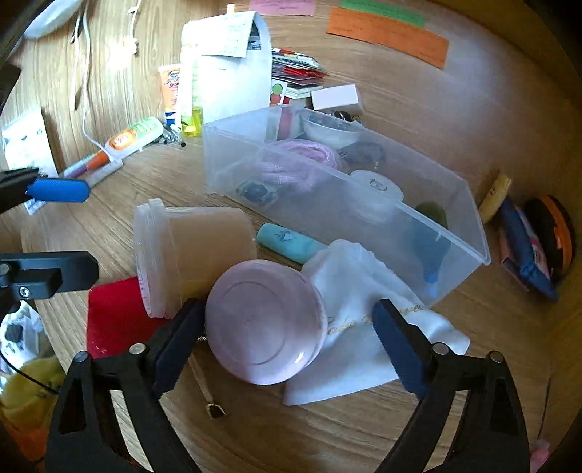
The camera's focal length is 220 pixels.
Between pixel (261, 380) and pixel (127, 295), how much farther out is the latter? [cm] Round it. 4
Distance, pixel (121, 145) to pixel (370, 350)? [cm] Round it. 40
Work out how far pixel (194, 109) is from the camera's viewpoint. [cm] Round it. 30
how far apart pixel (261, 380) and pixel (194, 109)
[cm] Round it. 39
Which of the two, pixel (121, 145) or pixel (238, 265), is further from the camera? pixel (121, 145)
